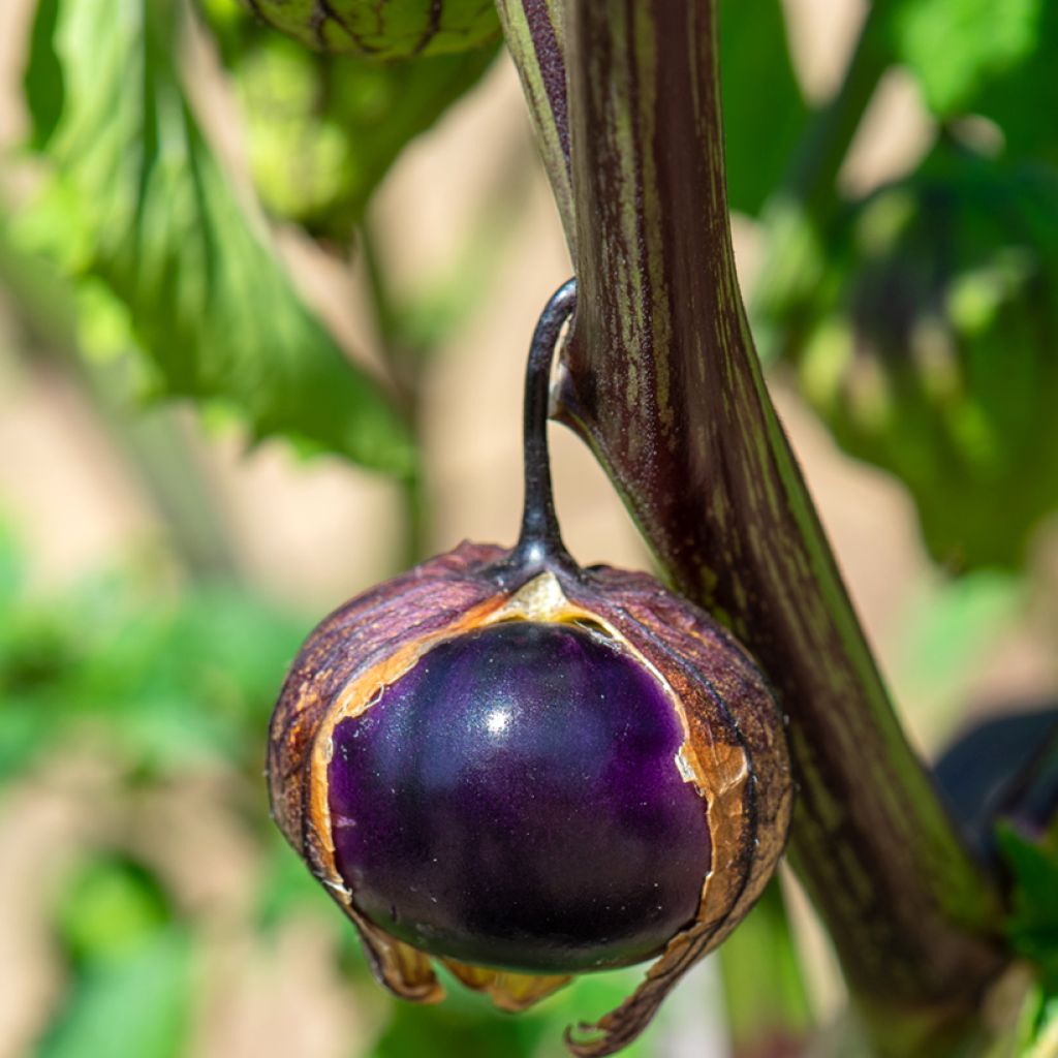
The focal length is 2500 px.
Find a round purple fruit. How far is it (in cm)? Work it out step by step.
Location: (521, 805)
Opposite edges: (334, 748), (708, 860)
Apparent span = sqrt((708 - 334)**2 + (860 - 748)**2) = 390 px
True span ~ 3.5 cm
Distance from the camera = focal length * true span / apparent span = 2500 * 3.5 / 390 = 22.4 cm
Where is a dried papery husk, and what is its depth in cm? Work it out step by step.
Location: (612, 612)
Opposite edges: (290, 675), (789, 810)
Apparent span = sqrt((789 - 290)**2 + (810 - 675)**2) = 517 px
True span ~ 4.7 cm
Distance from the camera = focal length * true span / apparent span = 2500 * 4.7 / 517 = 22.7 cm
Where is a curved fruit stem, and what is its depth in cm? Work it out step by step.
Location: (535, 442)
Opposite edges: (535, 567), (563, 283)
Apparent span = sqrt((563 - 535)**2 + (567 - 283)**2) = 285 px
True span ~ 2.7 cm
Distance from the camera = focal length * true span / apparent span = 2500 * 2.7 / 285 = 23.7 cm
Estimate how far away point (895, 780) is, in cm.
24.9
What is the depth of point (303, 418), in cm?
33.1
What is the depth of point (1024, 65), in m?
0.290
